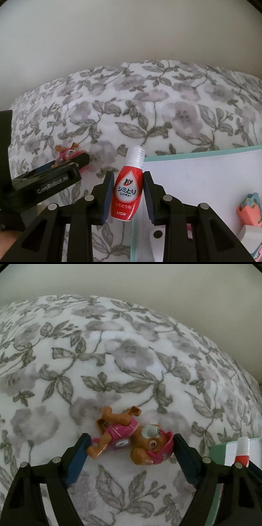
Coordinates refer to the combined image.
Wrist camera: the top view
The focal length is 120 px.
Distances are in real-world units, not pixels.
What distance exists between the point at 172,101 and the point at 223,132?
10.9cm

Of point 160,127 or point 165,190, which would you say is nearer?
point 165,190

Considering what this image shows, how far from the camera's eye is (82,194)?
0.555 ft

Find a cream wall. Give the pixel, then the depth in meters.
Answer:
(124, 36), 0.287 meters

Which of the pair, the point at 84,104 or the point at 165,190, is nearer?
the point at 165,190

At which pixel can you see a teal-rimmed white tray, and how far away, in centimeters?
(205, 154), 13.9 centimeters

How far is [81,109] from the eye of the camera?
253 millimetres

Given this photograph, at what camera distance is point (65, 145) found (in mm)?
225

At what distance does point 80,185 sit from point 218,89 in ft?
1.094

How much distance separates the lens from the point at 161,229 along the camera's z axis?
9.7 cm

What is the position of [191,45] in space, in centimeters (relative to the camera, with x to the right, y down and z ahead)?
(17.6, -25.3, 26.5)

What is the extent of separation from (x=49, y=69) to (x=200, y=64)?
0.547 metres

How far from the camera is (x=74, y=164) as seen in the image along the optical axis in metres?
0.110

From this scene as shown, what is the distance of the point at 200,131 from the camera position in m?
0.180

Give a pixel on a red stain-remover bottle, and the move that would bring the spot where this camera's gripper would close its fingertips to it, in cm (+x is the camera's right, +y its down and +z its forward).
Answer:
(127, 193), offset (0.0, 0.7, -2.6)

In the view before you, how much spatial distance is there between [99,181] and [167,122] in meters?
0.144

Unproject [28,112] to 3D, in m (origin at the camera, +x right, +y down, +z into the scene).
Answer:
(-0.383, -0.083, 0.350)

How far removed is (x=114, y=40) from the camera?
0.301m

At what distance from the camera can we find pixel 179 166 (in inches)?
6.16

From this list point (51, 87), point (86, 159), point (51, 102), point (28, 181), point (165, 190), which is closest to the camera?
point (28, 181)
